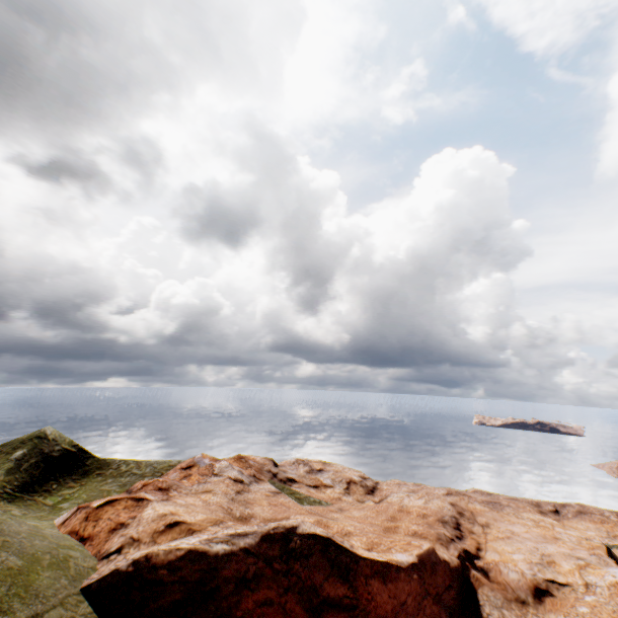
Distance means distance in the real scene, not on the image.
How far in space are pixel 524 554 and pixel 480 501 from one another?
426 inches

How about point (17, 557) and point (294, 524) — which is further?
point (294, 524)

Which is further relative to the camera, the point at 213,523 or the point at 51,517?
the point at 51,517

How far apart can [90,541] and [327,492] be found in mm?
25432

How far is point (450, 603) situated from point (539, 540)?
1767cm

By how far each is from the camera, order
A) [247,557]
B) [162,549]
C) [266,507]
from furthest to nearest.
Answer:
[266,507]
[247,557]
[162,549]

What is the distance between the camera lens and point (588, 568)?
28158mm

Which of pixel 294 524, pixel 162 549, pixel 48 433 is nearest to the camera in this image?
pixel 162 549

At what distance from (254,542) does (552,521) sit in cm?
4166

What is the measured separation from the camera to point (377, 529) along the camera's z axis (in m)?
27.1

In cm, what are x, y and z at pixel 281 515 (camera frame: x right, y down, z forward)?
(-205, 1501, 2328)

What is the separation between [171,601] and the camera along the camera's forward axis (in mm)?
13667

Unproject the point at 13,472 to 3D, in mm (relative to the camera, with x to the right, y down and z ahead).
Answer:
(-23841, 13379, 25698)

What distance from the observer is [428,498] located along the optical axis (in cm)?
3759

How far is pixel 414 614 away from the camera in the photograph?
18.2 meters

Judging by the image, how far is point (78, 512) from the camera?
18.7 metres

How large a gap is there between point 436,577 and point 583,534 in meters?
26.6

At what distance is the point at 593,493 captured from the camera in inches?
3021

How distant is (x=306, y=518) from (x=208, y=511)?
23.0 feet

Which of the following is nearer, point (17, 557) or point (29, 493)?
point (17, 557)

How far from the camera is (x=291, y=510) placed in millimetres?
24773

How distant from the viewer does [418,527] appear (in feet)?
92.0

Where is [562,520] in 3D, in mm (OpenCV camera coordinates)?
(33311, 28111, 43209)
